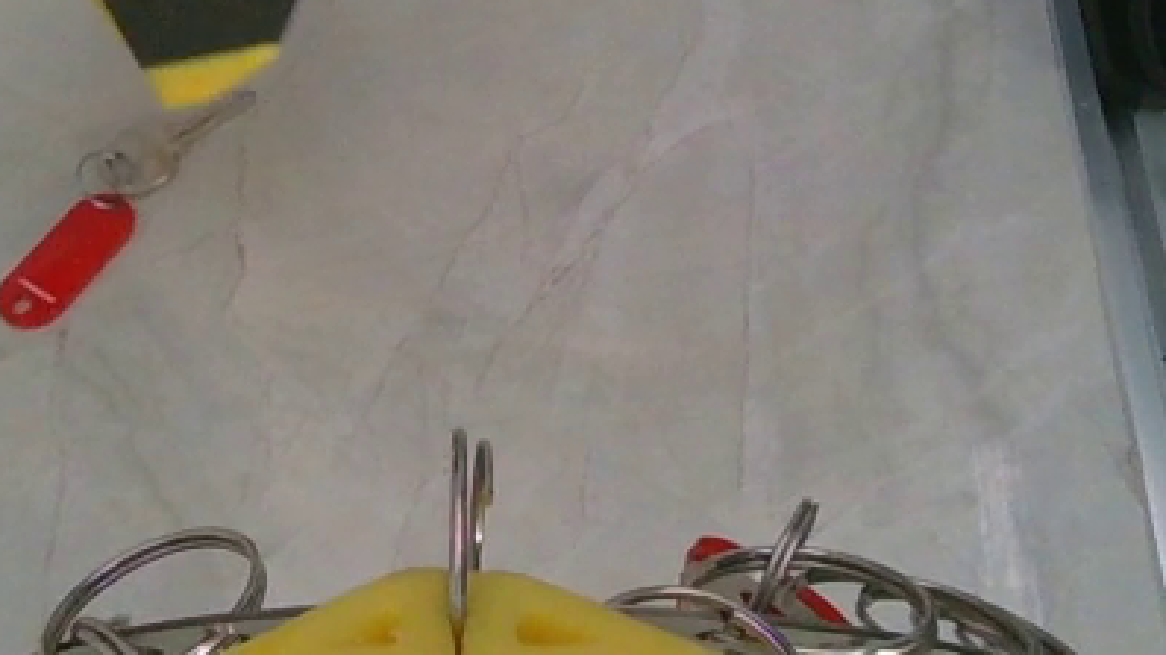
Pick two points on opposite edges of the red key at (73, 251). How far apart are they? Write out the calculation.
Physical size ≈ 4.6 cm
Endpoints: (10, 320), (122, 200)
Apparent size = √((122 − 10)² + (320 − 200)²) = 164 px
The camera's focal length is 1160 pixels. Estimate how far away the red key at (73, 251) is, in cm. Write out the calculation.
Depth = focal length × physical size ÷ apparent size = 1160 × 4.6 ÷ 164 = 32.5 cm
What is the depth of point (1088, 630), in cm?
25.7
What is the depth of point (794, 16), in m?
0.369
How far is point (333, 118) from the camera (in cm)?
35.8
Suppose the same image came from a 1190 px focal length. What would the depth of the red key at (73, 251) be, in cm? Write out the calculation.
Depth = focal length × physical size ÷ apparent size = 1190 × 4.6 ÷ 164 = 33.4 cm
